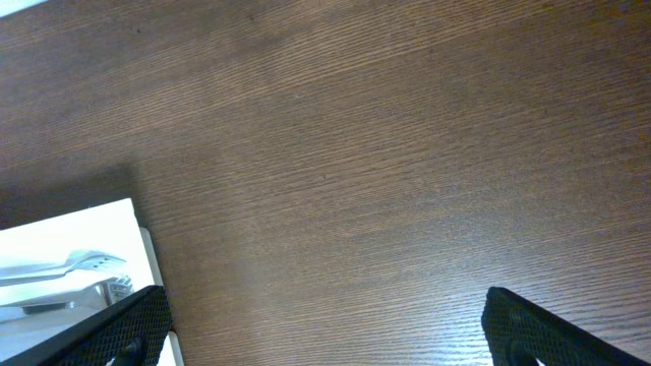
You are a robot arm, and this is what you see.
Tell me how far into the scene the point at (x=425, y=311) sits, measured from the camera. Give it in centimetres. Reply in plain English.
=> The camera sees the point at (x=425, y=311) at a depth of 28.2 cm.
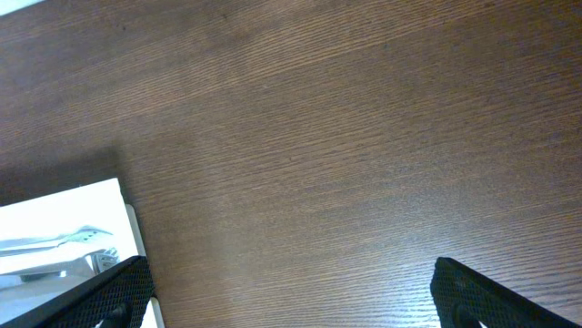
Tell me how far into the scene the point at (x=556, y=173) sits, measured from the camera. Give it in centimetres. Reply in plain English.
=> The camera sees the point at (x=556, y=173) at a depth of 25.8 cm.
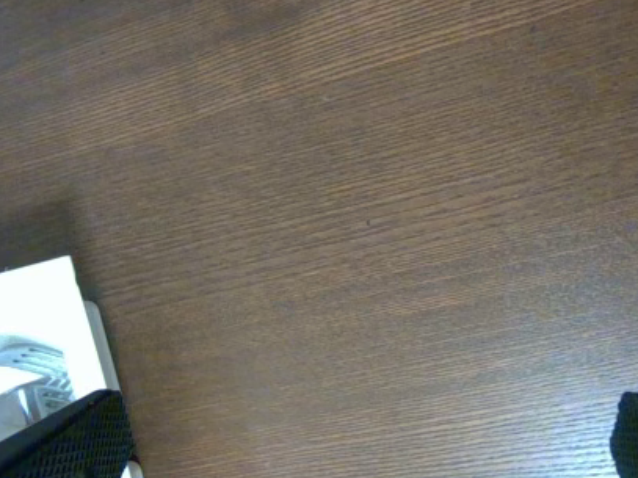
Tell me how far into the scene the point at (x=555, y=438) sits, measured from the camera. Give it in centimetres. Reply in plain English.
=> The camera sees the point at (x=555, y=438) at a depth of 27.1 cm.
